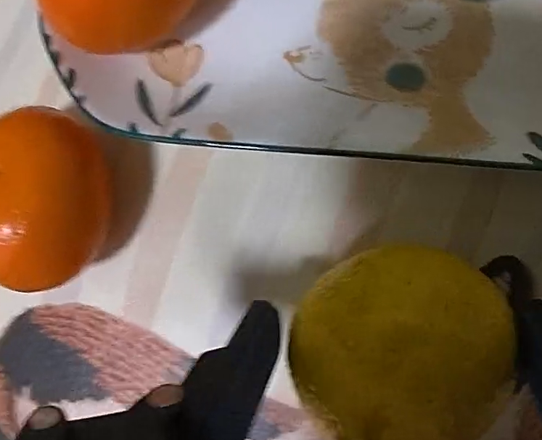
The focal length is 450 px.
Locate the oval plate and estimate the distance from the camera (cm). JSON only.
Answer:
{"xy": [319, 131], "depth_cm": 12.7}

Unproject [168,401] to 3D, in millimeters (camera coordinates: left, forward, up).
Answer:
(22, 82, -35)

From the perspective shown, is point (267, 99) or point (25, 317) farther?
point (25, 317)

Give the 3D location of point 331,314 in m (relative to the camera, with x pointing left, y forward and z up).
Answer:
(-0.013, 0.099, -0.021)

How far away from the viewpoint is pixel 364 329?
0.304 feet

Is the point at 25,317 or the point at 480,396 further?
the point at 25,317

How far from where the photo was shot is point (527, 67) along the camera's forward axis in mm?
129

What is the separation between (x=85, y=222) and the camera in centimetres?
13.2

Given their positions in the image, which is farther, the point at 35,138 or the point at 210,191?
the point at 210,191

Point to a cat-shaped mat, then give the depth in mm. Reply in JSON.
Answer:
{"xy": [101, 371], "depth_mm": 162}

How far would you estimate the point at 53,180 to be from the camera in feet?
0.402

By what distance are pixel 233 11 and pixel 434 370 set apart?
0.435 ft

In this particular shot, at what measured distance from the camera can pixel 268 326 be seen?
108 millimetres

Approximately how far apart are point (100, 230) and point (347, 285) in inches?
3.34

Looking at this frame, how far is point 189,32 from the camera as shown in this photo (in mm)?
151

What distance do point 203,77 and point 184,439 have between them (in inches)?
4.46

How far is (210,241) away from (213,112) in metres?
0.044

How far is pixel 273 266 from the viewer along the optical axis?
0.493 ft

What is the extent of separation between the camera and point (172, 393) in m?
0.085

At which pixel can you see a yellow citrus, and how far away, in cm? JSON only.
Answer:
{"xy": [404, 357], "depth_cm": 8.6}
